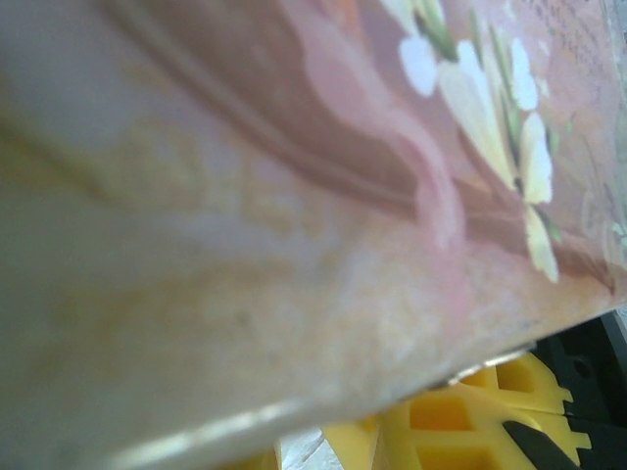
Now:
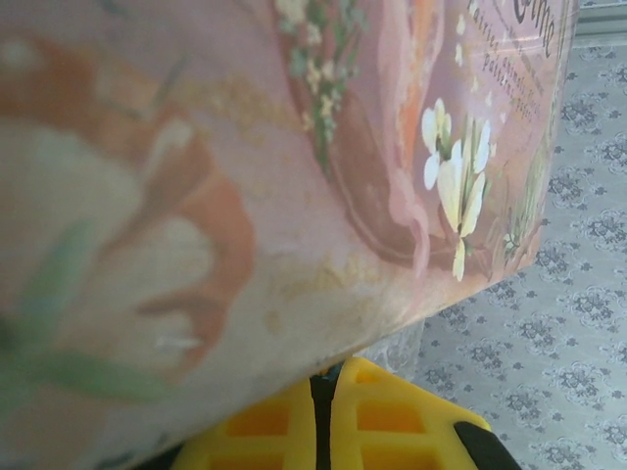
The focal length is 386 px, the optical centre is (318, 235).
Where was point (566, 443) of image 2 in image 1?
out of view
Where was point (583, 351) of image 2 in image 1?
out of view
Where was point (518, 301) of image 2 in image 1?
out of view
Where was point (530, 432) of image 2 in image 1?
out of view
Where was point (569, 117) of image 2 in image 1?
out of view
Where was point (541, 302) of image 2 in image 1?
out of view
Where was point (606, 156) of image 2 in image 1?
out of view
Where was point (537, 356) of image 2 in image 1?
out of view
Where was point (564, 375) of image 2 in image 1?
out of view
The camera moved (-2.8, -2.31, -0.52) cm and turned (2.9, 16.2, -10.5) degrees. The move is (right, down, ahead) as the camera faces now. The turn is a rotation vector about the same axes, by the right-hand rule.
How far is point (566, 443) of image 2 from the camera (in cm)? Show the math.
In image 1: out of view, so can't triangulate
Estimated depth ~ 56.9 cm
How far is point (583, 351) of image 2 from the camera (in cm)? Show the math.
In image 1: out of view, so can't triangulate
Estimated depth ~ 56.8 cm
